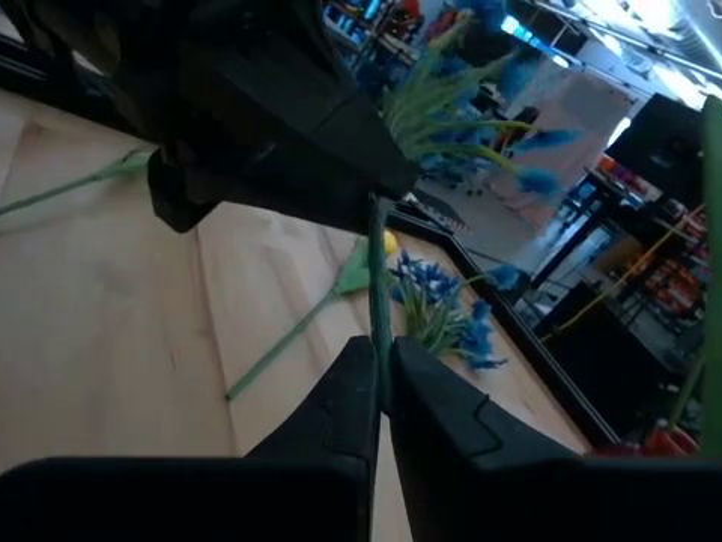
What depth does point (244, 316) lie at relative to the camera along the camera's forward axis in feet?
1.14

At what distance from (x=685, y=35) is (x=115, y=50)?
5671 millimetres

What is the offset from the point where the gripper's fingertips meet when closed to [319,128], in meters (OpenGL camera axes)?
(-0.018, 0.061, -0.033)

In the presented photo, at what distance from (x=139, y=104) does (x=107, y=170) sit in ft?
0.85

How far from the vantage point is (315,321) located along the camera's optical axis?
391mm

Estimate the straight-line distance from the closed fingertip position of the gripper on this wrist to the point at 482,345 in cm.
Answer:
39.8

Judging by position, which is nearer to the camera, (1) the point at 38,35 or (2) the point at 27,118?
(1) the point at 38,35

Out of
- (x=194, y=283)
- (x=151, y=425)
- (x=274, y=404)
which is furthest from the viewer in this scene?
(x=194, y=283)

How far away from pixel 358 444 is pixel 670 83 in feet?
18.32

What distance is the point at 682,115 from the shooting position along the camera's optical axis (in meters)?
2.49

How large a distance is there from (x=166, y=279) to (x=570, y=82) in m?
5.11

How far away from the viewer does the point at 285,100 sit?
0.14 m

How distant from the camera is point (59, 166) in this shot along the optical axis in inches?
14.06

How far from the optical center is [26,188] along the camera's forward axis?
12.56 inches

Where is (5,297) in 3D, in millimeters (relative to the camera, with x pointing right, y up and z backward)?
(-188, -14, -247)

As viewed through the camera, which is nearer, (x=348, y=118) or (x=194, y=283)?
(x=348, y=118)

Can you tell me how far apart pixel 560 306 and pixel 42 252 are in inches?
93.49

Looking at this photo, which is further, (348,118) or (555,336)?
(555,336)

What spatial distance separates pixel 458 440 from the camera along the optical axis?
6.2cm

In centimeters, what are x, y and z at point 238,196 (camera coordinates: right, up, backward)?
(-4.6, 2.8, -18.2)

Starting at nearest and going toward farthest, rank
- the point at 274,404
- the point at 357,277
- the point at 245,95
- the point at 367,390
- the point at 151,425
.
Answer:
the point at 367,390 < the point at 245,95 < the point at 151,425 < the point at 274,404 < the point at 357,277

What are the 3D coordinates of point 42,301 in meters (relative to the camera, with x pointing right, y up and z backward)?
(-0.176, -0.017, -0.259)

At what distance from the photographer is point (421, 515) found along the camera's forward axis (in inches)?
2.96

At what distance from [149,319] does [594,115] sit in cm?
504.6

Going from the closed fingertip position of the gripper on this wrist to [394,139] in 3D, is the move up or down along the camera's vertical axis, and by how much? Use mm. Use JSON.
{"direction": "up", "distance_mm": 63}

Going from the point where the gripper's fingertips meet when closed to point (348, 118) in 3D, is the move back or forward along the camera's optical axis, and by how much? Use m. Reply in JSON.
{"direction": "forward", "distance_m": 0.040}

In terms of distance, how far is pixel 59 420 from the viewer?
0.708ft
